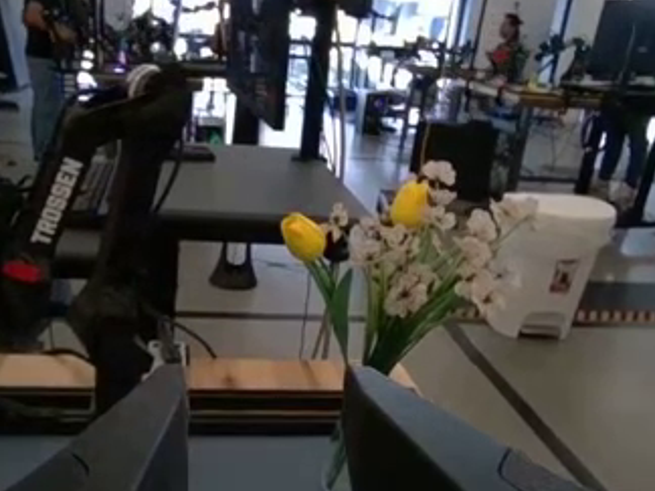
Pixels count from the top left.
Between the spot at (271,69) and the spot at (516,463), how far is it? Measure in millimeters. Straight line: 1121 mm.
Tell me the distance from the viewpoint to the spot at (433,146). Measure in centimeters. Approximately 486.6 cm.
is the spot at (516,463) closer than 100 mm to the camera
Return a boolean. True
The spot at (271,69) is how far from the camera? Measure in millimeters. I'd say 1142 mm.
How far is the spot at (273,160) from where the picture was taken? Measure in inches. 60.5 in.
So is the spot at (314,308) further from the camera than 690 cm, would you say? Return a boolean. False
